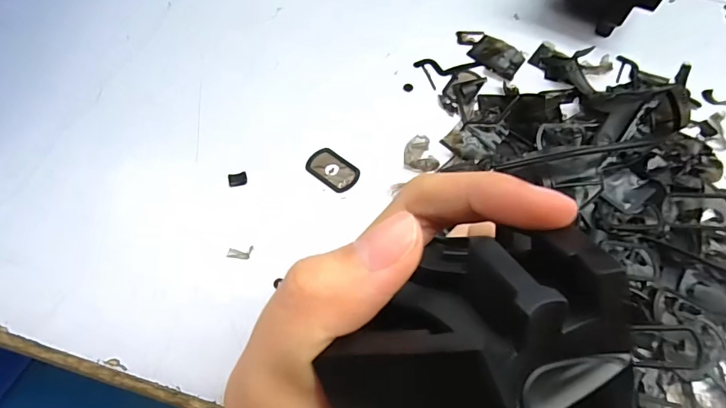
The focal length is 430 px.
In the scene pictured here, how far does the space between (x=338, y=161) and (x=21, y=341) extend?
5.70 inches

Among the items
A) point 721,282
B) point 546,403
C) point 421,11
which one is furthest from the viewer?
point 421,11

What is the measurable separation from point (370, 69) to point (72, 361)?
0.623ft

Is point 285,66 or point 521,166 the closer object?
point 521,166

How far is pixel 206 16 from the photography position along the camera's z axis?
0.240 m

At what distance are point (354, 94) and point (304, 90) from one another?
0.087 ft

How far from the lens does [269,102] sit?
216 millimetres

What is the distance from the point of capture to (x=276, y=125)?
0.209m

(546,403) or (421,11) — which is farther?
(421,11)

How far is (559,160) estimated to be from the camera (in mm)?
194

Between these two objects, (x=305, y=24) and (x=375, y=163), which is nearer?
(x=375, y=163)

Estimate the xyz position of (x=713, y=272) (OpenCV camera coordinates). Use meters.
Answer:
(0.141, 0.027, 0.182)

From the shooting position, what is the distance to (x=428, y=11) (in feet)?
0.840

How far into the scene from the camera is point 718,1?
276 mm

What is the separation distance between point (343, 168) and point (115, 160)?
0.106 m

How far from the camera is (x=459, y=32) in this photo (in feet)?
0.814

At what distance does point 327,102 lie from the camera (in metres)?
0.219

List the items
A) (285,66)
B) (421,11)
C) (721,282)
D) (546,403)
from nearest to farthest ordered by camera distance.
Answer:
(546,403) → (721,282) → (285,66) → (421,11)

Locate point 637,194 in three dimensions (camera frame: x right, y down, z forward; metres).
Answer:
(0.118, -0.004, 0.193)

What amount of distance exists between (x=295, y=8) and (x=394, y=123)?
3.90 inches

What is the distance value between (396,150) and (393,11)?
0.099 m

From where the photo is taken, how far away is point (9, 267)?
167 mm

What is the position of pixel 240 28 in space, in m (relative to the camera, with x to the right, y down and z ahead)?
(-0.070, -0.100, 0.238)
